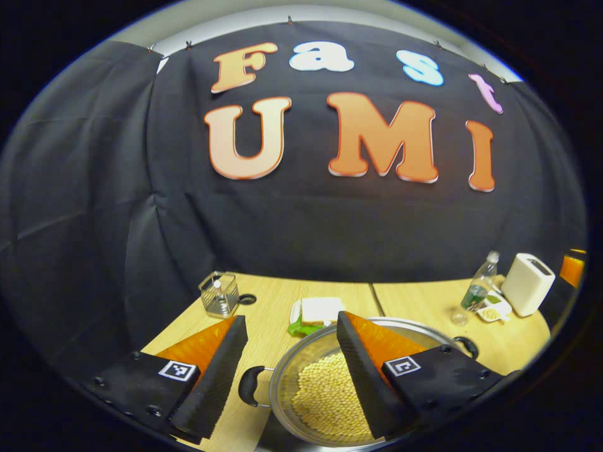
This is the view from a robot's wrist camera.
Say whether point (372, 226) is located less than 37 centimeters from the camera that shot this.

no

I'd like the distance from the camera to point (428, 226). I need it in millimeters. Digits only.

587

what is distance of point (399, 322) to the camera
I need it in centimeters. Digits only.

27.6

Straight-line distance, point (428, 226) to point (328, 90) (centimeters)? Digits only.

60.5

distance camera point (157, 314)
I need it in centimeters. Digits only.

57.0

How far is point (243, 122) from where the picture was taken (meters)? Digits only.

0.578

